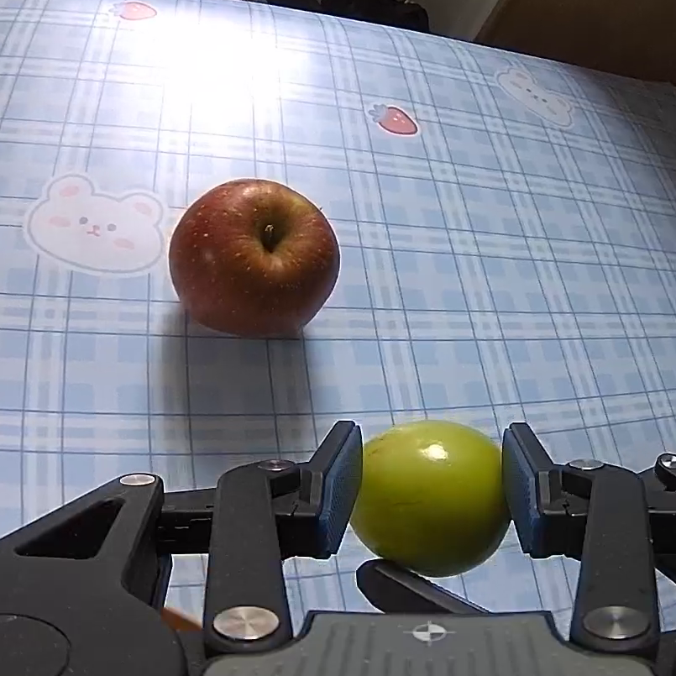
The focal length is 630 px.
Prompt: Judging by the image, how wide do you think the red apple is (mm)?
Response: 65

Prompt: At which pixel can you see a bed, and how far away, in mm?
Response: not visible

